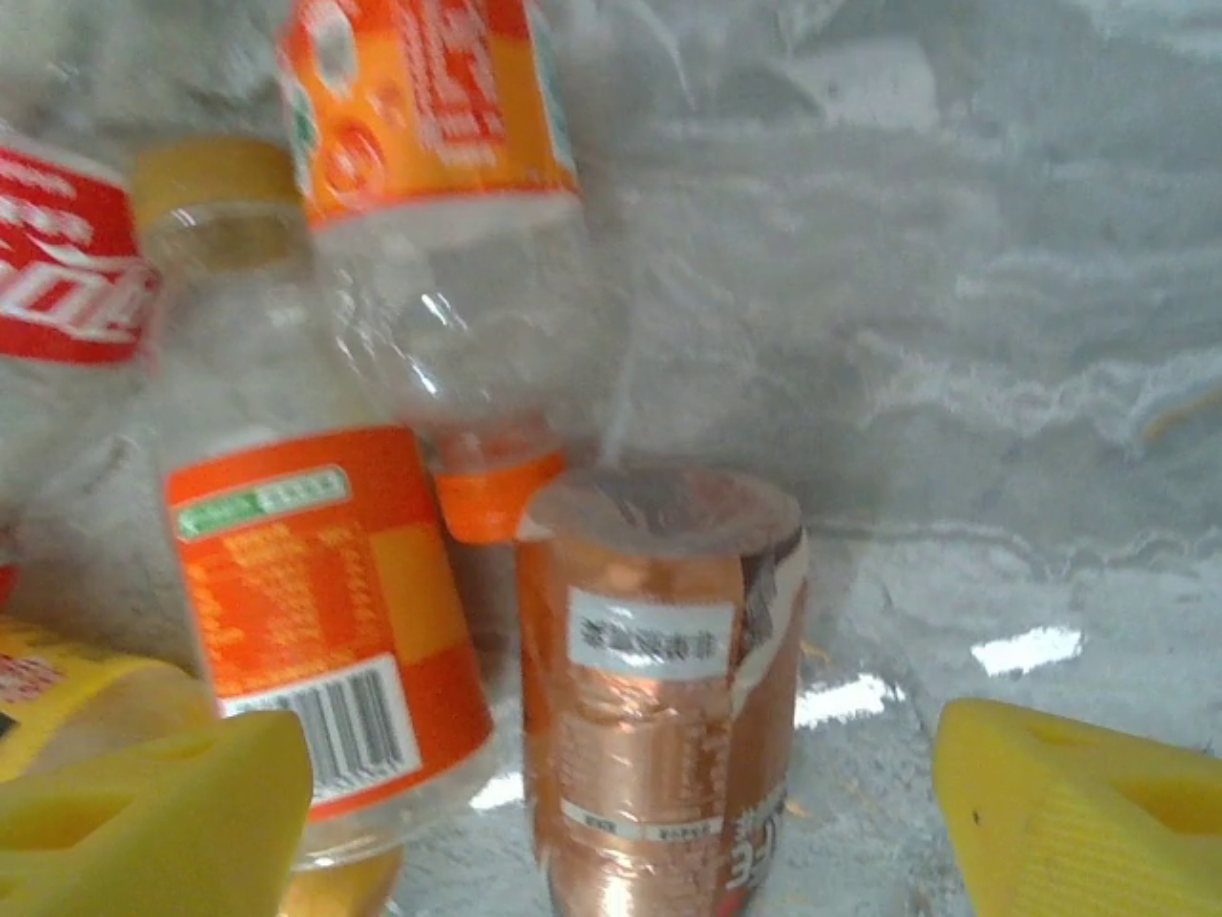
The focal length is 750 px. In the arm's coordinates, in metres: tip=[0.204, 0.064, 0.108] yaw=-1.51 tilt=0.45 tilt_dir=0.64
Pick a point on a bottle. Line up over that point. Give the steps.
Bottle: at (298, 501)
Spot straight below the gripper: (670, 657)
Gap right in the picture ≈ -0.076 m
Gap up in the picture ≈ 0.025 m
Picture right, in the arm's axes = (cos(yaw), sin(yaw)) = (cos(-1.51), sin(-1.51)) = (0.061, -0.998)
Picture up, in the arm's axes = (-sin(yaw), cos(yaw)) = (0.998, 0.061)
Move = gap right × picture right + gap up × picture up = -0.076 × (0.061, -0.998) + 0.025 × (0.998, 0.061) = (0.020, 0.077) m
Target = tip + move = (0.204, 0.064) + (0.020, 0.077) = (0.224, 0.141) m
Length of the move = √(0.020² + 0.077²) = 0.080 m
Lined up to begin with (within 0.02 m)? 0.080 ≥ 0.02, so no
